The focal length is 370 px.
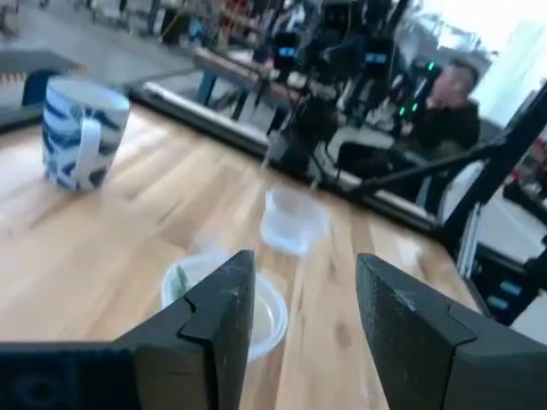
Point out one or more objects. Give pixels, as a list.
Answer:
- cup [267,313]

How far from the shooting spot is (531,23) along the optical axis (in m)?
3.39

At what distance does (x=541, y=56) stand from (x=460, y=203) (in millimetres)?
3641

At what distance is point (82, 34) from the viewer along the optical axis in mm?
4695

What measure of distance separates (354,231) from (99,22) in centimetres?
616.5

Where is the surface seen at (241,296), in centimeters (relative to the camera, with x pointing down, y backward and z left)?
(2.0, -8.0, 0.7)

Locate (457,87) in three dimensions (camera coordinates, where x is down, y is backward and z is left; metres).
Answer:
(-0.742, -2.302, -1.158)

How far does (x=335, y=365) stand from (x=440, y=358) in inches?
12.84

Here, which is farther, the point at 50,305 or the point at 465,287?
the point at 465,287

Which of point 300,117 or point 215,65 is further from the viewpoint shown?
point 215,65

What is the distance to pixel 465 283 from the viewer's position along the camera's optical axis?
2.228 feet

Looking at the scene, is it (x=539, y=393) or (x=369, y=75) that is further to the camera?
(x=369, y=75)

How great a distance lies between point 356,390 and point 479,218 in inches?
22.67

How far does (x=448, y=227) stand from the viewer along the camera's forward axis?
806mm

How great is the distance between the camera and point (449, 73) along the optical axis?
2.31 m

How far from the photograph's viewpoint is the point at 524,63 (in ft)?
11.42

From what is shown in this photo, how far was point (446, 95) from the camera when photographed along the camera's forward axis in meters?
2.32

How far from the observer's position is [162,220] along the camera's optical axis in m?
0.45
